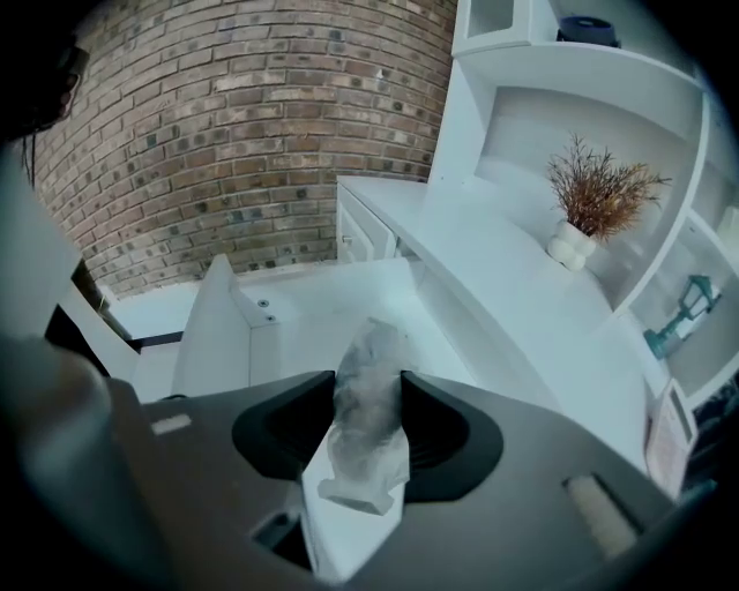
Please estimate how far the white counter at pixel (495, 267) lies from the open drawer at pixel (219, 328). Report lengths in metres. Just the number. 0.333
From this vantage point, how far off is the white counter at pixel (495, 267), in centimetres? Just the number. 20.1
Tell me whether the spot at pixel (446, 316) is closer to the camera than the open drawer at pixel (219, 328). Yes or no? No
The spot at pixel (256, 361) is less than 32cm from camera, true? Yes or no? Yes
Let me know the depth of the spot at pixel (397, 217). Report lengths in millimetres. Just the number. 272
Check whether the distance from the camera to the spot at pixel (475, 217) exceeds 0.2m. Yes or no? Yes
